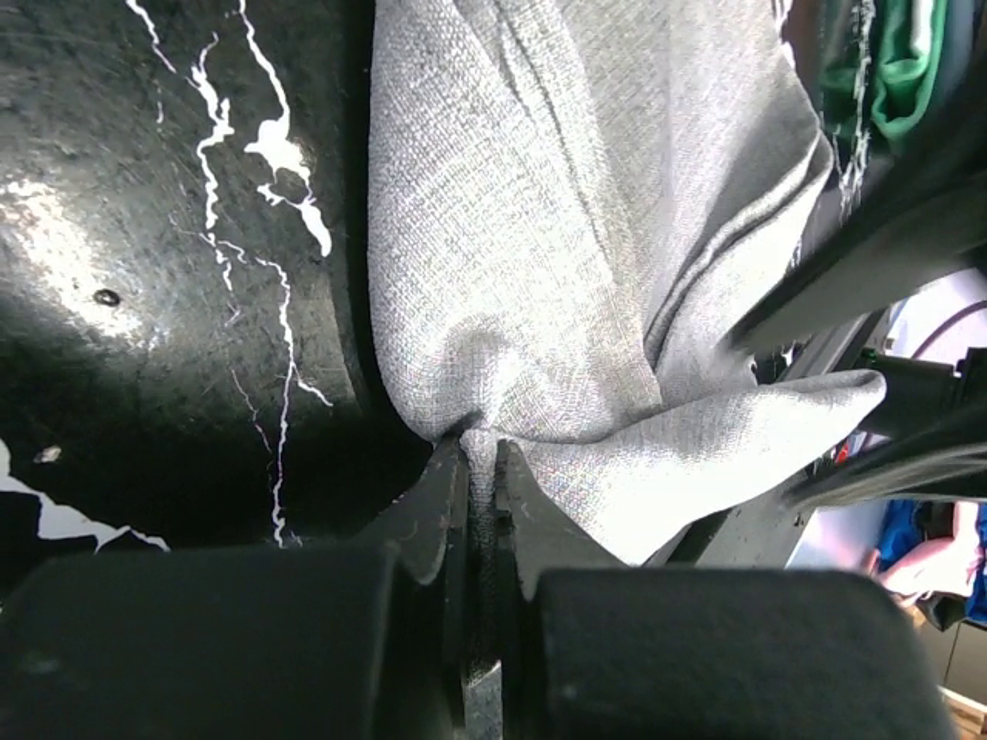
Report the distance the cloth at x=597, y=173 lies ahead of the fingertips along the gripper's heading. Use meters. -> 0.075
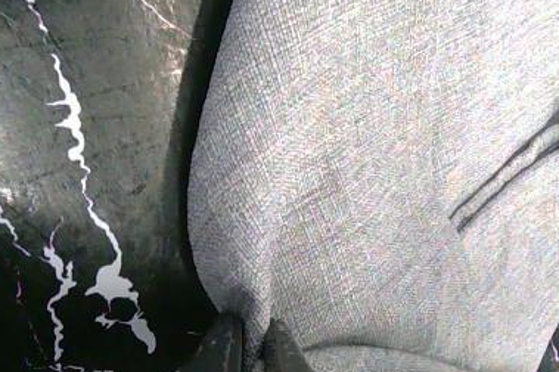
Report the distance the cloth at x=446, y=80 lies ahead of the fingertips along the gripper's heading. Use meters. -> 0.078
